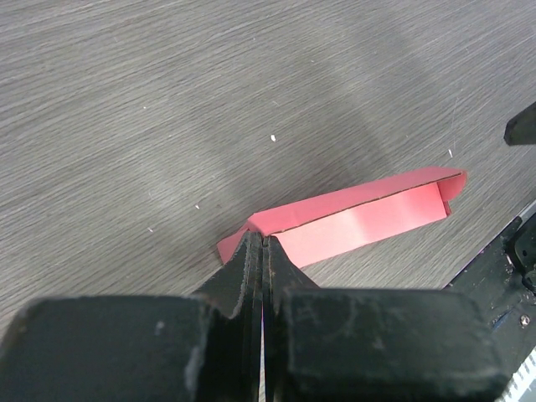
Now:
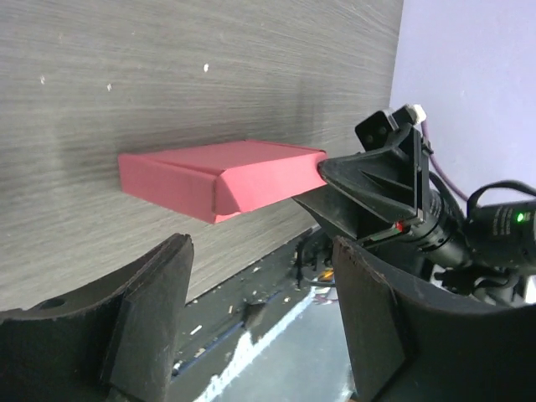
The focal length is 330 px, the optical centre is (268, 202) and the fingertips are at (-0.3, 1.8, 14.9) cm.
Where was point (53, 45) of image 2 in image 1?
[147, 202]
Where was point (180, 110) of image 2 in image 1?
[266, 187]
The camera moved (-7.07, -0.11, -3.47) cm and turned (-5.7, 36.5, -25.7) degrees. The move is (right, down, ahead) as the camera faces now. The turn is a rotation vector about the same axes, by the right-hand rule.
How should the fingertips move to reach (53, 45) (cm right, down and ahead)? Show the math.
In image 1: (147, 202)
Lens distortion: small
With the camera's turn undone = (147, 202) rotated by (5.7, -36.5, 25.7) degrees = (-191, -3)
Disparity in x = -191 - 53 = -244 px
Pixels from centre = -191 - 268 = -459 px
Depth = (focal length * move right - pixels from centre * move ahead) / disparity = (330 * (-7.07) - (-459) * (-3.47)) / (-244) = (-2333.1 - 1592.73) / (-244) = -3925.83 / (-244) = 16.1 cm
Right of the camera ≈ -10.7 cm
Down from the camera ≈ -7.8 cm
From the fingertips = (right, down, depth) - fingertips = (-10.7, -7.8, 16.1) - (-0.3, 1.8, 14.9) = (-10.4, -9.6, 1.2) cm
Between the fingers? no
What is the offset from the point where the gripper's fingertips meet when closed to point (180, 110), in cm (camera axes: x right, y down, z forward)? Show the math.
In image 1: (266, 187)
Lens distortion: small
With the camera's turn undone = (266, 187) rotated by (5.7, -36.5, 25.7) degrees = (47, 91)
Disparity in x = 47 - 180 = -133 px
Pixels from centre = 47 - 268 = -221 px
Depth = (focal length * move right - pixels from centre * move ahead) / disparity = (330 * (-7.07) - (-221) * (-3.47)) / (-133) = (-2333.1 - 766.87) / (-133) = -3099.97 / (-133) = 23.3 cm
Right of the camera = (x - centre x) * depth / focal length = (180 - 268) * 23.3 / 330 = -6.2 cm
Down from the camera = (y - centre y) * depth / focal length = (110 - 202) * 23.3 / 330 = -6.5 cm
From the fingertips = (right, down, depth) - fingertips = (-6.2, -6.5, 23.3) - (-0.3, 1.8, 14.9) = (-5.9, -8.3, 8.4) cm
Between the fingers? no
